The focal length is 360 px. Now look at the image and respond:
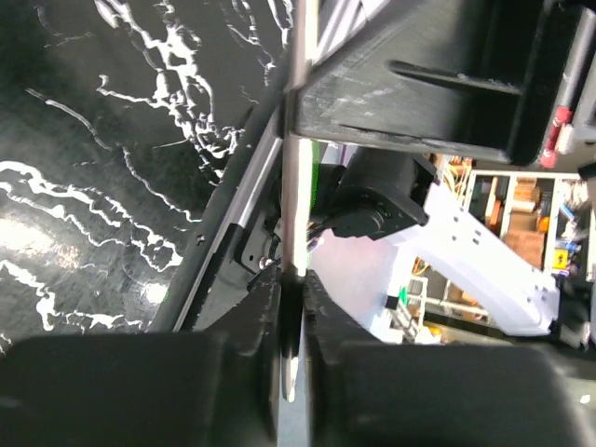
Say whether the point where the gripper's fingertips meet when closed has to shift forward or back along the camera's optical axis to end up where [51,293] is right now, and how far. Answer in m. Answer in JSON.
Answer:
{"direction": "forward", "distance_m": 0.067}

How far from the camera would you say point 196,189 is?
30.3 centimetres

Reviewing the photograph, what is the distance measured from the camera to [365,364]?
4.3 centimetres

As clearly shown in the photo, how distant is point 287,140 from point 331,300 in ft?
0.164

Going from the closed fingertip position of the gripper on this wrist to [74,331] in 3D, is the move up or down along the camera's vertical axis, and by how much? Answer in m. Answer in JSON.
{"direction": "down", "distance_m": 0.048}

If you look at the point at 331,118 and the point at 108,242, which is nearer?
the point at 331,118

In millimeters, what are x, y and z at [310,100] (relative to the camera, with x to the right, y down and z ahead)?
(3, -36, 102)

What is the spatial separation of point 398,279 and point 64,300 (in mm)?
707

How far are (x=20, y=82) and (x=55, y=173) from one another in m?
0.050

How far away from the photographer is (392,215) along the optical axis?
308 millimetres

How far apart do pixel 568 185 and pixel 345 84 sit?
4.340 metres

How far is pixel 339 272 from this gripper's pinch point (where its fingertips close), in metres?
0.412

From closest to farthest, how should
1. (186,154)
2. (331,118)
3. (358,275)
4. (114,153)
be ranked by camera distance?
(331,118) → (114,153) → (186,154) → (358,275)

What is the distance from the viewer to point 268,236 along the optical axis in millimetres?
381

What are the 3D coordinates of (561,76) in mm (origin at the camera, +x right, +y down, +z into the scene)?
(85, -49, 116)

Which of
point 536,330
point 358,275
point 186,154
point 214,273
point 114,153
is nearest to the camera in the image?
point 114,153

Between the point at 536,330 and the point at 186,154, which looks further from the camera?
the point at 536,330

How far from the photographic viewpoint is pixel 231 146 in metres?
0.331

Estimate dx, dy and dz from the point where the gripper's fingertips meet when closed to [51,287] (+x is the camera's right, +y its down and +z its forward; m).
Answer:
(-0.147, 0.017, 0.067)

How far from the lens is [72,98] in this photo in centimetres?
21.2

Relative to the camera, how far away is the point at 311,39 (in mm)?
107

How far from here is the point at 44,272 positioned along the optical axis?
0.693 feet

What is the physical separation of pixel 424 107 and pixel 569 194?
167.35 inches

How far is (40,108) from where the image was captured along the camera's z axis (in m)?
0.199

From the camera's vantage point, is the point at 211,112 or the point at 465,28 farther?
the point at 211,112

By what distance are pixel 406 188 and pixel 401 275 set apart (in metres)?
0.567

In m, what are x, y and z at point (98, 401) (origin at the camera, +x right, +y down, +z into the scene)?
(-0.017, 0.014, 0.030)
